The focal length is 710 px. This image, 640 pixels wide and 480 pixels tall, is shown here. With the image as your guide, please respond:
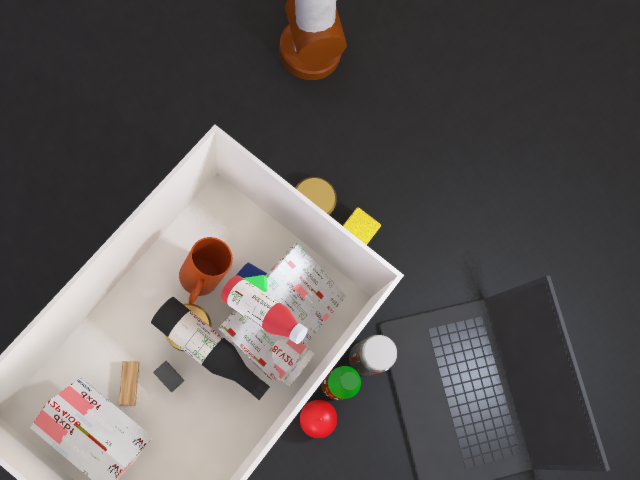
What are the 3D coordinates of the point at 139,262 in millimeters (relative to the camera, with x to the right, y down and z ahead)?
(-337, 42, 1332)

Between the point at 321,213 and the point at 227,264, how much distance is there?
21.4 cm

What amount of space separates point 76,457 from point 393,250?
680 millimetres

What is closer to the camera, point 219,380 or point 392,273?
point 392,273

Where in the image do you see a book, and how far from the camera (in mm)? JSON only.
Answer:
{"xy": [295, 292], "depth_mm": 1265}

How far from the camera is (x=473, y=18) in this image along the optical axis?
5.087 ft

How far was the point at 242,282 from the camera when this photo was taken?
3.858 feet

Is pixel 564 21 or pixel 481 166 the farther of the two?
pixel 564 21

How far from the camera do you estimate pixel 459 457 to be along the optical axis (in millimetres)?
1312

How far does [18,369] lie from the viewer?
3.794ft

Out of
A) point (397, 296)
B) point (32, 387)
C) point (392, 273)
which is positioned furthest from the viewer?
point (397, 296)

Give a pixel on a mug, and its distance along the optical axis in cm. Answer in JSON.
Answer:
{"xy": [207, 262], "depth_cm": 134.1}

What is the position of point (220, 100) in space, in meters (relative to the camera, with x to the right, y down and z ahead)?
(-0.200, -0.280, 1.432)

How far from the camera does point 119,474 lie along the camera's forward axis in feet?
3.78

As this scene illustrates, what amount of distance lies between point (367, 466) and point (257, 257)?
0.44 m

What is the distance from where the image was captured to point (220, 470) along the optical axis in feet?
4.14

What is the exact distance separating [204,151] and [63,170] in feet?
1.07

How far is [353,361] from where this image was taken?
4.244 feet

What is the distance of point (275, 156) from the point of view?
1.42 metres
